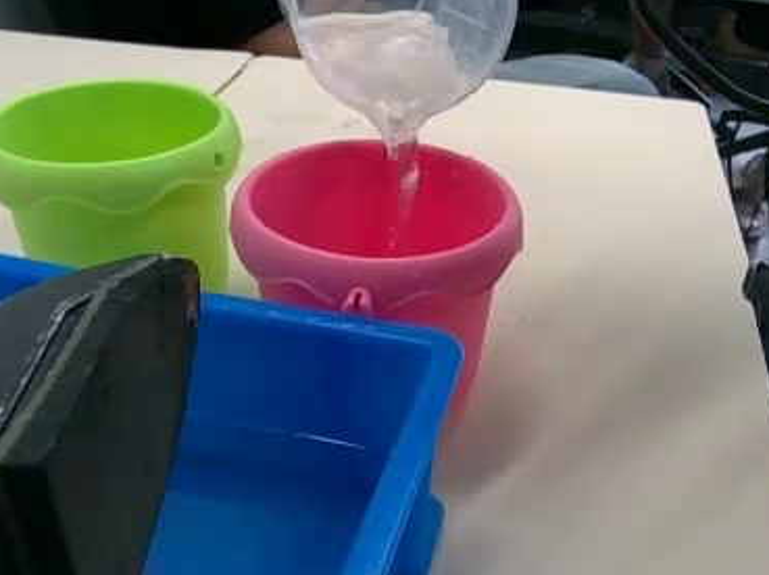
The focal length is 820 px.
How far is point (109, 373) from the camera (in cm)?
6.8
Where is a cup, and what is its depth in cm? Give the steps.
Location: (344, 213)
Opposite edges: (265, 163), (491, 304)
Apparent size = √((491 - 265)² + (304 - 163)²) = 266 px
True size ≈ 10.6 cm
Distance from the camera = focal length × true size / apparent size = 820 × 10.6 / 266 = 32.7 cm
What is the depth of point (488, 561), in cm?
28.1
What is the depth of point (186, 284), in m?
0.094
